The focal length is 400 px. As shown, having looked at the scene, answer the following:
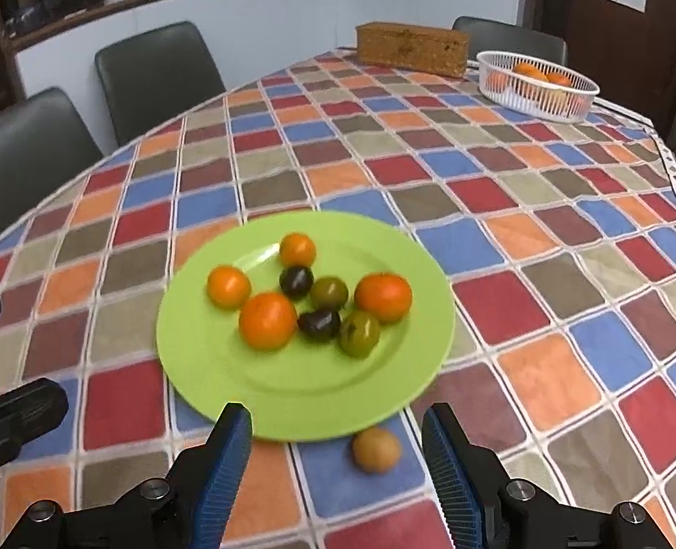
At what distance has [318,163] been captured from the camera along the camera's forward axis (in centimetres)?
49.0

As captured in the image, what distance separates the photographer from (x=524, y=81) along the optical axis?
24.68 inches

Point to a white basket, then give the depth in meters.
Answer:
(538, 84), 0.592 meters

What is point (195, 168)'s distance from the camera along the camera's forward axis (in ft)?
1.644

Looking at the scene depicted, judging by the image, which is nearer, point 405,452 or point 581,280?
point 405,452

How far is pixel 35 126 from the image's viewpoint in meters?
0.691

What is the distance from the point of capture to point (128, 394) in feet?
0.836

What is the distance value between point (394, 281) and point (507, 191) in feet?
0.825

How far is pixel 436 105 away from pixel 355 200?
1.183 feet

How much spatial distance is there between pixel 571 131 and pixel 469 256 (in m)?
0.471

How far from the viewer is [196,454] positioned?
9.0cm

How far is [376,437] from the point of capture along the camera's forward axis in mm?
212

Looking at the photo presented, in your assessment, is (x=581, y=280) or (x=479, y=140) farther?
(x=479, y=140)

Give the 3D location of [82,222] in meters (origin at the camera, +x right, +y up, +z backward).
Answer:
(-0.315, 0.070, -0.427)

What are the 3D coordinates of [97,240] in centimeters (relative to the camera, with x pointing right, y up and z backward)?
(-26.9, 4.2, -39.5)

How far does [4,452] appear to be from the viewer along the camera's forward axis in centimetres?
7.9

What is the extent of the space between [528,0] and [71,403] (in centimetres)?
219.5

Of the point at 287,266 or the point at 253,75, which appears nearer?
the point at 287,266

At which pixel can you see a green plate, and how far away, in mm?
(213, 356), 269 mm
